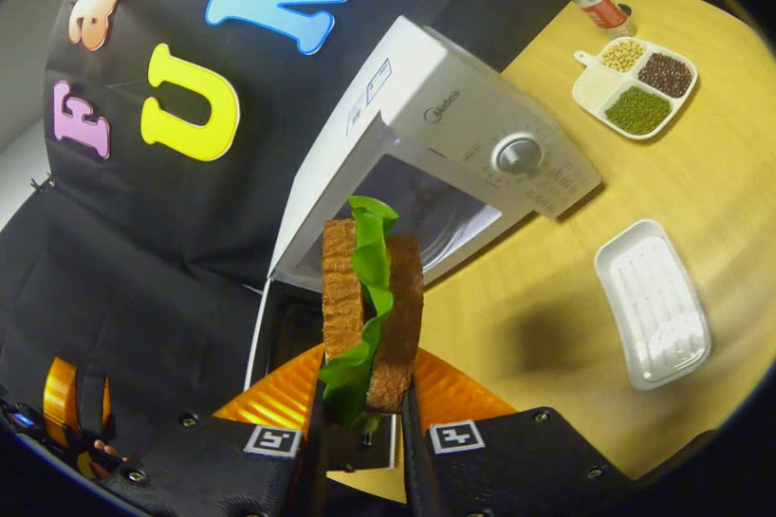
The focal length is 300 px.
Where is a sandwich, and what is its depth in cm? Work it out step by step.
Position in the image: (372, 258)
Edge pixels: (322, 313), (421, 315)
Size in pixels = √((421 - 322)² + (315 - 313)²) = 99 px
True size ≈ 3.8 cm
Depth = focal length × true size / size in pixels = 300 × 3.8 / 99 = 11.5 cm
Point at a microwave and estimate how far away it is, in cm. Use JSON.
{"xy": [439, 142], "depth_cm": 21.8}
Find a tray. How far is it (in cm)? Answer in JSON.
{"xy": [596, 83], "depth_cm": 25.8}
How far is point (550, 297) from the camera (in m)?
0.272
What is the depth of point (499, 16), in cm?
40.4
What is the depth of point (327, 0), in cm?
42.5
